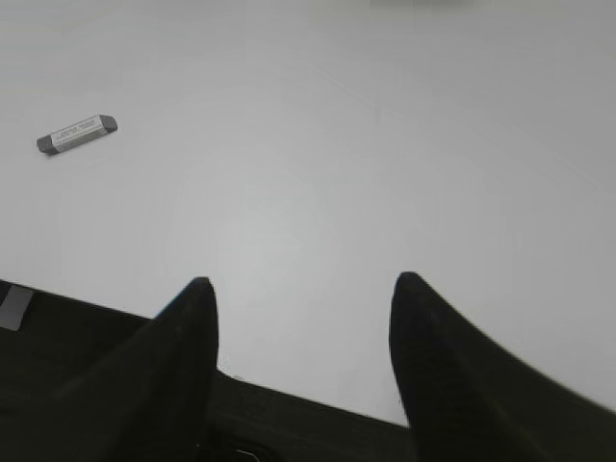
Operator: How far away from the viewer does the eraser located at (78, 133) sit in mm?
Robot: 414
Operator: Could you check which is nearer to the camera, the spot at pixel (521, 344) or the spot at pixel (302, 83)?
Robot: spot at pixel (521, 344)
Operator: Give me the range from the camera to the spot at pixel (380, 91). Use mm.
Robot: 421
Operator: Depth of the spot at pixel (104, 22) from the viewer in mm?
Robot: 480
